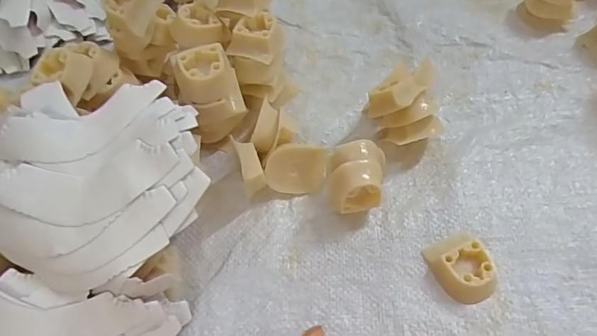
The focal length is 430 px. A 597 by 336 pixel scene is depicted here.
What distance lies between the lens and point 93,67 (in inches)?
12.75

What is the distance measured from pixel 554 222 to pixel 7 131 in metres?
0.38

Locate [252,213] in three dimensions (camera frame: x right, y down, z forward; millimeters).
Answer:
(-36, 35, 331)

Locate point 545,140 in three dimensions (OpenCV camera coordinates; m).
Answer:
(0.202, -0.023, 0.350)

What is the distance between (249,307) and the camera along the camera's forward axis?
0.966ft

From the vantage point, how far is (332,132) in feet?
1.21

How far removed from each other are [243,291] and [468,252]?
0.517 feet

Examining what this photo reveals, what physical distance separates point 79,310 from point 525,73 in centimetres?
39.5

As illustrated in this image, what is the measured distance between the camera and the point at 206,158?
14.15 inches

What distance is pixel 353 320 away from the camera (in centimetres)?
28.7

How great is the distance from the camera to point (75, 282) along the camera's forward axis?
9.99 inches

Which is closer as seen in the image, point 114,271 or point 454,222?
point 114,271

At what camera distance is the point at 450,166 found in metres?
0.34

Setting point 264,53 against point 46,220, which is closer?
point 46,220

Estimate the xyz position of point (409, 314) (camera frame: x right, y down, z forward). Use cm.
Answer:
(7.4, 9.8, 28.7)

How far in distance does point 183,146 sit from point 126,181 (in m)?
0.04

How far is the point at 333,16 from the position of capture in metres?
0.45

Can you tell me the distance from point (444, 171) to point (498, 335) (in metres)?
0.12

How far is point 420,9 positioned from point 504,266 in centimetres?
26.0

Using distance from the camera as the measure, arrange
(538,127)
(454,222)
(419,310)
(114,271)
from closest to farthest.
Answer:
(114,271) < (419,310) < (454,222) < (538,127)

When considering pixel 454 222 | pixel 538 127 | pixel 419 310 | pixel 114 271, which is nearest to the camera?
pixel 114 271

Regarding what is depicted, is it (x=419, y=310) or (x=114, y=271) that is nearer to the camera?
(x=114, y=271)

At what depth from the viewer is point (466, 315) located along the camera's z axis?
0.28m
